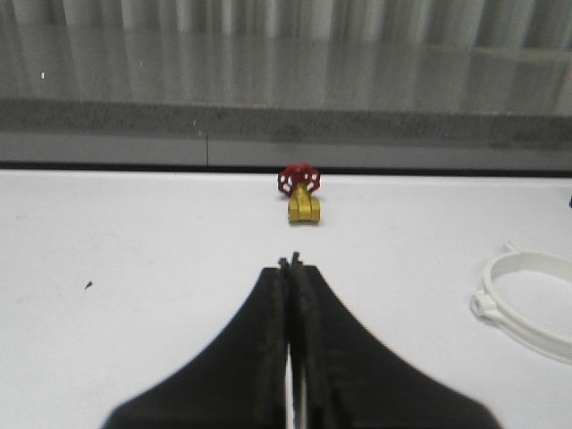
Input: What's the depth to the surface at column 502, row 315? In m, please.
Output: Its depth is about 0.355 meters.
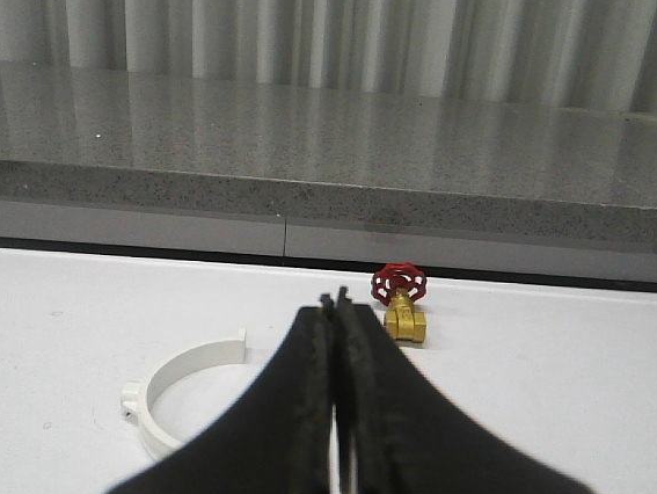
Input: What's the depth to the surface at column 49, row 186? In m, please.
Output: Its depth is about 0.574 meters.
